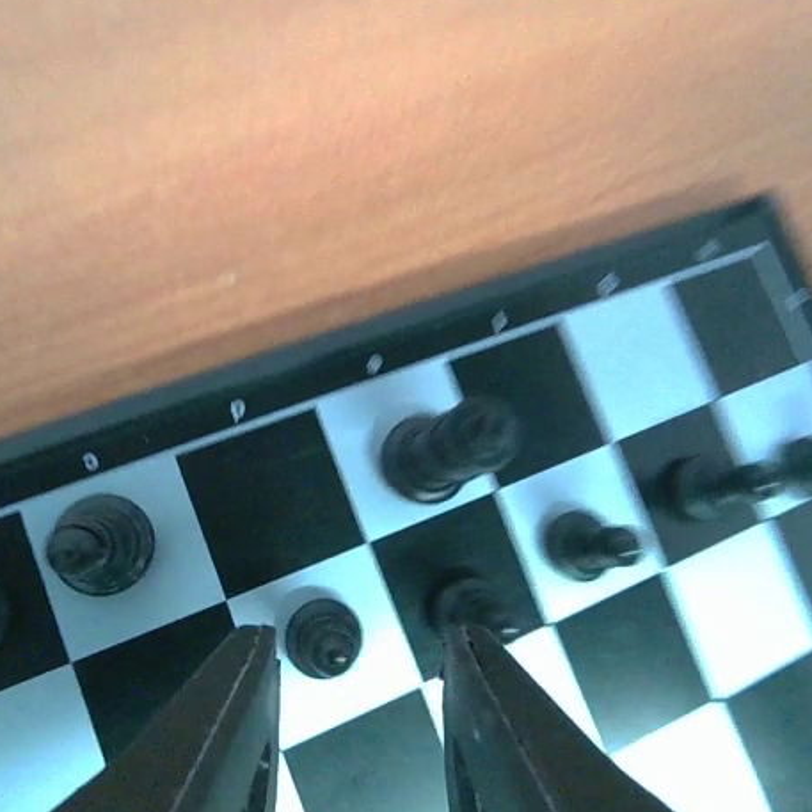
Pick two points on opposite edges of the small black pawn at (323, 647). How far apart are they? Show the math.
Physical size ≈ 1.5 cm
Opposite edges: (323, 599), (323, 677)
Apparent size = 677 − 599 = 78 px
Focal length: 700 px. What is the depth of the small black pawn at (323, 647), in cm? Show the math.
Depth = focal length × physical size / apparent size = 700 × 1.5 / 78 = 13.5 cm
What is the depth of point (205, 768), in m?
0.064
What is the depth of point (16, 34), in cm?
17.1
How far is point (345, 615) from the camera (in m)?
0.140
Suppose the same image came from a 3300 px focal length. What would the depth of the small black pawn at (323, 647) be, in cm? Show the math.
Depth = focal length × physical size / apparent size = 3300 × 1.5 / 78 = 63.5 cm
